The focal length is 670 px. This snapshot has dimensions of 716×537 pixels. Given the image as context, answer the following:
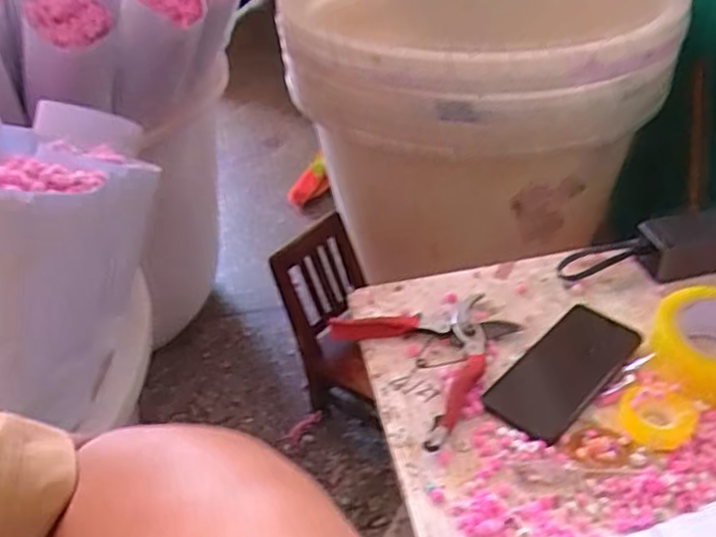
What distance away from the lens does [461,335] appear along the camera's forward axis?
646mm

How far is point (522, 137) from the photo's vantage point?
1.053 m

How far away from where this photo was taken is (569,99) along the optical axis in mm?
1018

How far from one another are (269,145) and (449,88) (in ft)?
5.067

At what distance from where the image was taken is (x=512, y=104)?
1.012 m

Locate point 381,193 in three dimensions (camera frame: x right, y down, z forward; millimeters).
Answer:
(43, -135, 1209)

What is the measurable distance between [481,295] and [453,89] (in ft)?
1.329

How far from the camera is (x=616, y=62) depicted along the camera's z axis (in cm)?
100.6

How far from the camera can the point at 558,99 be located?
1018mm

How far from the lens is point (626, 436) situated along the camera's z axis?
21.58 inches

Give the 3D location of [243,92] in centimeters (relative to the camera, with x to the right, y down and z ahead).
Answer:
(-44.9, -69.0, 267.9)

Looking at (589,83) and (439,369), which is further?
(589,83)

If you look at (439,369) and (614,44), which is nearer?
(439,369)

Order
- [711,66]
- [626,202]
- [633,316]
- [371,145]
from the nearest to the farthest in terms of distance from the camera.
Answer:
[633,316], [371,145], [711,66], [626,202]

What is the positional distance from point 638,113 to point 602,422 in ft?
2.344

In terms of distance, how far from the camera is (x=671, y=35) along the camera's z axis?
3.570 feet

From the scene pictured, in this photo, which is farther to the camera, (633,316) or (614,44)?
(614,44)

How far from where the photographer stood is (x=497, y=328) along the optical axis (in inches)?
25.91

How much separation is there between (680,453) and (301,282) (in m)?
0.821

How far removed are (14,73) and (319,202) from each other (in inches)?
43.12

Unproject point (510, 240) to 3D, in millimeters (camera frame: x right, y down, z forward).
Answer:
(285, -53, 1244)

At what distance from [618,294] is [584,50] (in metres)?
0.457

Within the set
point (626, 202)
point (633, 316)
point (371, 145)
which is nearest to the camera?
point (633, 316)
